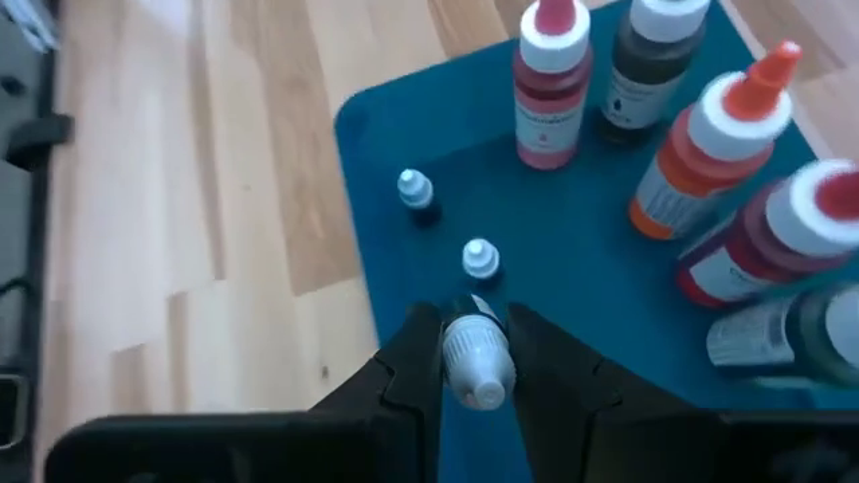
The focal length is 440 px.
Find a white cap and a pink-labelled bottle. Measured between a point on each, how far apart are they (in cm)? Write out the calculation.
White cap: at (478, 362), depth ~ 8.9 cm
Pink-labelled bottle: at (553, 59), depth ~ 17.3 cm
Difference in the image plane ~ 10.5 cm
Depth difference = 17.3 - 8.9 = 8.4 cm
Total distance = sqrt(difference in the image plane**2 + depth difference**2) = sqrt(10.5**2 + 8.4**2) = 13.4 cm
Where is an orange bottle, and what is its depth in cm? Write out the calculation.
Pixel: (726, 129)
Opposite edges: (689, 107), (753, 172)
Apparent size = sqrt((753 - 689)**2 + (172 - 107)**2) = 91 px
True size ~ 3.2 cm
Distance = focal length * true size / apparent size = 440 * 3.2 / 91 = 15.5 cm
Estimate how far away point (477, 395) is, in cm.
8.7
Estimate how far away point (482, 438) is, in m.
0.22
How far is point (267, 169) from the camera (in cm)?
30.2
